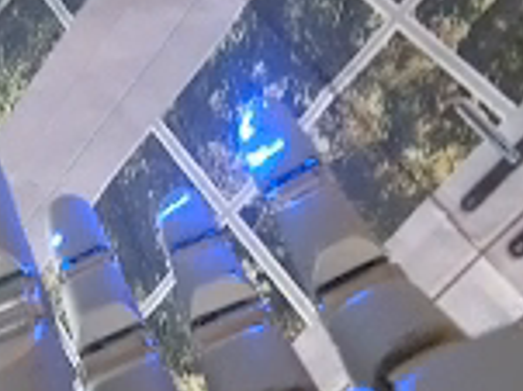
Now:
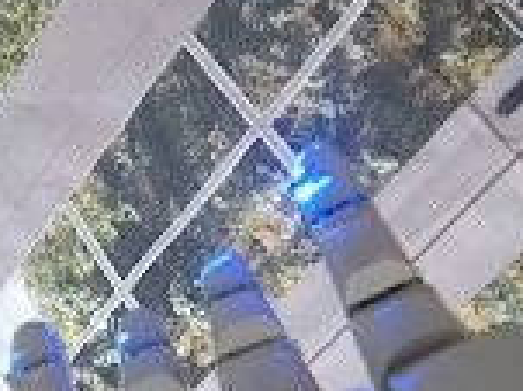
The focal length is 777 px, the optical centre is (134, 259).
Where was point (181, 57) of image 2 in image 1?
[150, 142]
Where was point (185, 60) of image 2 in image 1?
[153, 145]
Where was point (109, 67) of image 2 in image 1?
[77, 149]
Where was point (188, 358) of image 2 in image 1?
out of view
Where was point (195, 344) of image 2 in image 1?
out of view
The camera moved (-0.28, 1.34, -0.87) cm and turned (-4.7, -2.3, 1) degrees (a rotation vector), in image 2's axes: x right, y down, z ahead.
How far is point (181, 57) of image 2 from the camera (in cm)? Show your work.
Match in image 1: (150, 142)
Lens distortion: small, but non-square pixels can throw off triangulation
Depth ≈ 70.9 cm
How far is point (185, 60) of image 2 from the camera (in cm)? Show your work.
Match in image 1: (153, 145)
Lens distortion: small, but non-square pixels can throw off triangulation
Depth ≈ 70.7 cm
